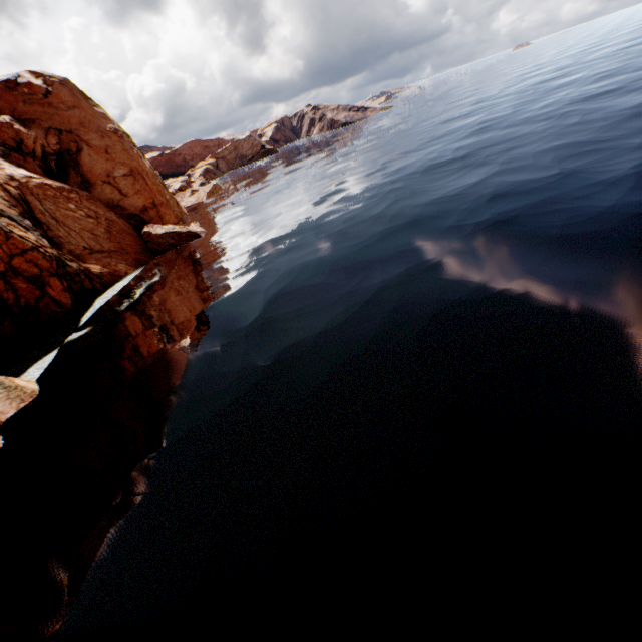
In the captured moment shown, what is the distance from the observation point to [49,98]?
1332 inches

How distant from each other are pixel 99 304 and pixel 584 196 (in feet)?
104

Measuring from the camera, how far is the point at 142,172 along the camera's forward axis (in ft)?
129

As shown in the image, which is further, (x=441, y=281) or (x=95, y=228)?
(x=95, y=228)

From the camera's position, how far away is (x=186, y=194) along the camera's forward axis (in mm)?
64875

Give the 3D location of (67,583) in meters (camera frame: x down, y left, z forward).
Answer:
(6.06, 5.85, 7.41)

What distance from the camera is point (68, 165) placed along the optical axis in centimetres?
3378

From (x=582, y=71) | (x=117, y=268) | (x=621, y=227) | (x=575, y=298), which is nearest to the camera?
(x=575, y=298)

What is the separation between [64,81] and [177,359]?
42188mm

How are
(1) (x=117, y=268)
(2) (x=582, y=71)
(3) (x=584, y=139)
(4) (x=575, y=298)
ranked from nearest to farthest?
(4) (x=575, y=298) < (3) (x=584, y=139) < (1) (x=117, y=268) < (2) (x=582, y=71)

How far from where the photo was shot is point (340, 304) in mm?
14031

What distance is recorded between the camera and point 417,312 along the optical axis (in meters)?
11.8

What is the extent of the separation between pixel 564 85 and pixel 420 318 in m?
54.7

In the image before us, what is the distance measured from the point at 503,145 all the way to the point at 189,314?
29.1 metres

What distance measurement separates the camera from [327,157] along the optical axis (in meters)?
56.7

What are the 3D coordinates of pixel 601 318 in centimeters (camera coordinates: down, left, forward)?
(-7, -795, 910)

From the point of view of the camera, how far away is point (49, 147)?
31844 millimetres

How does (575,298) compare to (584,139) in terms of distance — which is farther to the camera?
(584,139)

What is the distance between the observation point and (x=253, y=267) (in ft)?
70.2

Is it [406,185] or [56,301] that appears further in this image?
[406,185]

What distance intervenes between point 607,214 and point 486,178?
10080mm

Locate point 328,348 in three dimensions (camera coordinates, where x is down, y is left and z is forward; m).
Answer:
(1.00, -0.27, 11.67)

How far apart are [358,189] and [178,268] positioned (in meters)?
17.9
